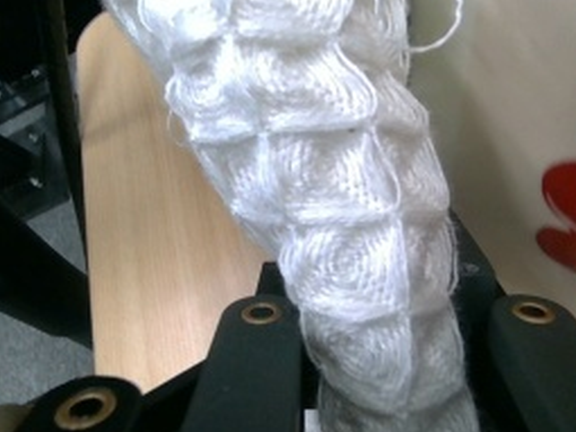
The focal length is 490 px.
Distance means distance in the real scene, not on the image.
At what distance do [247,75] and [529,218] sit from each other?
145mm

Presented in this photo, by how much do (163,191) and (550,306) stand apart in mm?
208

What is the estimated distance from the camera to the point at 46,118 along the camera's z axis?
1312 mm

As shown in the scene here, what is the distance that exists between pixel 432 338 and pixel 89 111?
27.9 centimetres

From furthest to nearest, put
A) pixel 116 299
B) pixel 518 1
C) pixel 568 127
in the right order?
1. pixel 116 299
2. pixel 518 1
3. pixel 568 127

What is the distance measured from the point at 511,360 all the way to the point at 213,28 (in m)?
0.060

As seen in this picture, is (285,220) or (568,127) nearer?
(285,220)

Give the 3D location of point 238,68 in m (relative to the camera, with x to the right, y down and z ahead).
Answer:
(-0.007, -0.020, 0.066)

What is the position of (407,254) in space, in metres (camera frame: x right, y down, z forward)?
(0.017, 0.005, 0.067)

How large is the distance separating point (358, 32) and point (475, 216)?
0.134 m

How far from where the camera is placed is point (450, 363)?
0.231 ft

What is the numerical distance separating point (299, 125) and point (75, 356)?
42.67 inches

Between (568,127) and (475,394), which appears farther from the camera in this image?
(568,127)

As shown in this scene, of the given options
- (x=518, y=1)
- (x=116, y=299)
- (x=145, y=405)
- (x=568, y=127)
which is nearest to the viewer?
(x=145, y=405)

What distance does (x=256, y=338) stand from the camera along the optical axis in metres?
0.070

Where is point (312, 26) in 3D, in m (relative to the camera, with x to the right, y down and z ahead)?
(0.003, -0.025, 0.065)

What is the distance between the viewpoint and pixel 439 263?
7.0 centimetres

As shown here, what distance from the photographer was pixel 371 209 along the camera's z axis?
0.218 feet

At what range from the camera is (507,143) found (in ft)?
0.617

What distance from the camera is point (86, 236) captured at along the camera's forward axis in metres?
0.261

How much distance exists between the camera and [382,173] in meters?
0.067

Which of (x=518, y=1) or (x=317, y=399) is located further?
(x=518, y=1)

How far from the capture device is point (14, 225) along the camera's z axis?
300 millimetres
